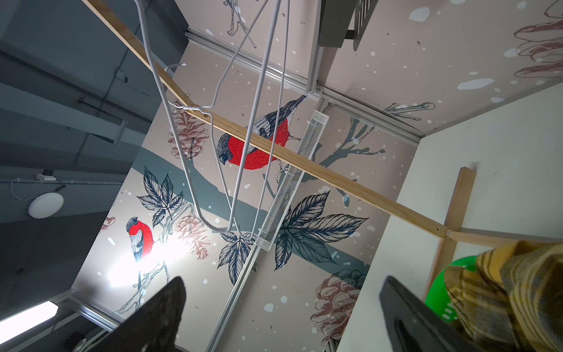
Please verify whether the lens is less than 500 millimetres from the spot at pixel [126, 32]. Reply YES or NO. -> YES
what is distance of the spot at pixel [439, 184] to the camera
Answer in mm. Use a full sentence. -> Measured from the camera, the spot at pixel [439, 184] is 488 millimetres away.
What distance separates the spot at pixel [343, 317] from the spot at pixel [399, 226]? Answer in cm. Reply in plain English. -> Straight-line distance, the spot at pixel [343, 317] to the spot at pixel [399, 226]: 37.4 centimetres.
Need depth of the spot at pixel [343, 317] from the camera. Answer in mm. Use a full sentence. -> The z-distance from the camera to the spot at pixel [343, 317] is 696 millimetres.
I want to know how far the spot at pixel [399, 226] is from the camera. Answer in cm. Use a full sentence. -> In this image, the depth of the spot at pixel [399, 226] is roughly 57.6 centimetres.
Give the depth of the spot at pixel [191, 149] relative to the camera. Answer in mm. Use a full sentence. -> The distance between the lens and the spot at pixel [191, 149] is 770 millimetres.
